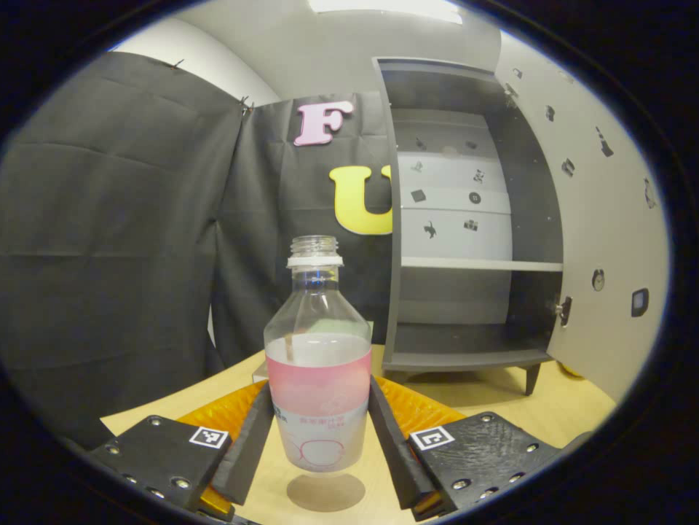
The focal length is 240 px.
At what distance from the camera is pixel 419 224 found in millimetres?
675

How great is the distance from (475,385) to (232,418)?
635 mm

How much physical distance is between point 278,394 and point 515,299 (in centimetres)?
71.1

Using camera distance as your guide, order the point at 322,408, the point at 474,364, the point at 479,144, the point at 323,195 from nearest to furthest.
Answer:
the point at 322,408 → the point at 474,364 → the point at 479,144 → the point at 323,195

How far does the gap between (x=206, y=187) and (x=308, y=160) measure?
0.477 meters

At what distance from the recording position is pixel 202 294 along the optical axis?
838 millimetres

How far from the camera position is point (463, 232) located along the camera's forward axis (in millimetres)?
645

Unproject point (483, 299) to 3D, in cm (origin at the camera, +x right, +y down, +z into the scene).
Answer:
(41.0, 12.3, 61.7)

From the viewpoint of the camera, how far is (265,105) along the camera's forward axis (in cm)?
100.0

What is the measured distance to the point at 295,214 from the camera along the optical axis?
0.892 m

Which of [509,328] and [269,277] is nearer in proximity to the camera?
[509,328]

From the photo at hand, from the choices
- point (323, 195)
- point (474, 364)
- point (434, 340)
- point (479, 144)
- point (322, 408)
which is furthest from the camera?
point (323, 195)

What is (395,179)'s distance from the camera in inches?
15.40

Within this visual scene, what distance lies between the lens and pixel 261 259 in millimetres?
905

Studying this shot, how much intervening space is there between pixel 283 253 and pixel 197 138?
2.440 ft

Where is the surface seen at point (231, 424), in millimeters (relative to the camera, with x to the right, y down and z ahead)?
(-53, 88, 74)

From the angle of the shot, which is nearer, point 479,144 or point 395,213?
point 395,213

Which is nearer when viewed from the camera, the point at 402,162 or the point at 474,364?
the point at 474,364

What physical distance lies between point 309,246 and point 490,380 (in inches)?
26.96

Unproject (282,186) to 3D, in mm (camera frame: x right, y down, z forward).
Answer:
(-275, -370, 909)

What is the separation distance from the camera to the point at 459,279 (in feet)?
2.068

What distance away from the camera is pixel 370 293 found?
2.668ft

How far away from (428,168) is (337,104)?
0.688 metres
